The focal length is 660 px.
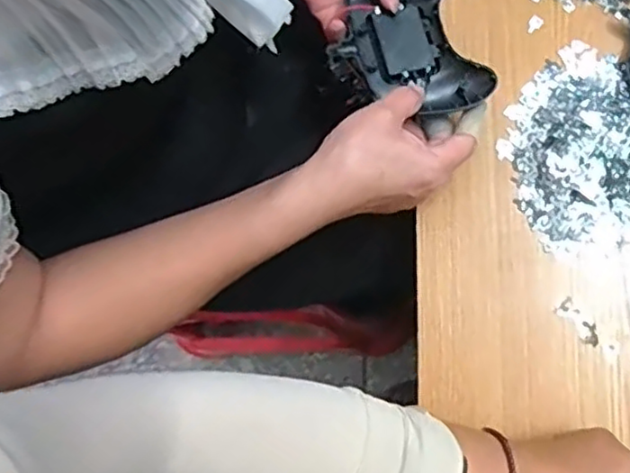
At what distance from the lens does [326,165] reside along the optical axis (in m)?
0.419

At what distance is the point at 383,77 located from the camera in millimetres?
473

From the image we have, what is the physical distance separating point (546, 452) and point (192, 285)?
24.1 cm

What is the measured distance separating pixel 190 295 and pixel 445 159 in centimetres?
18.1

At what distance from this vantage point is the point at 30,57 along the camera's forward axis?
318 millimetres

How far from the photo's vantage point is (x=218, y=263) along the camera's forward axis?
432 millimetres

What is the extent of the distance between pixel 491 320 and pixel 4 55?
1.141 ft

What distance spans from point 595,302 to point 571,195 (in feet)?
0.270

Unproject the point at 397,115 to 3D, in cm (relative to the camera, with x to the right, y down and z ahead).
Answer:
(5.6, -8.0, 42.7)

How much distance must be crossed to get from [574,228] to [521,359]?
0.351 feet

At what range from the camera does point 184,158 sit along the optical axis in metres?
0.518

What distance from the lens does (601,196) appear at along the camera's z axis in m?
0.471

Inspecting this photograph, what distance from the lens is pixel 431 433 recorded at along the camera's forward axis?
36.6 cm

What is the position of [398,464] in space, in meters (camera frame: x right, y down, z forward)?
(0.045, 0.115, 0.348)

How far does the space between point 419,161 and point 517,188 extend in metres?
0.122

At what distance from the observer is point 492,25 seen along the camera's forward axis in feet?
1.741

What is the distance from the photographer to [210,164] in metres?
0.545

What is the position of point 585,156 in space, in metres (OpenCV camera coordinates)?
(0.207, -0.060, 0.470)
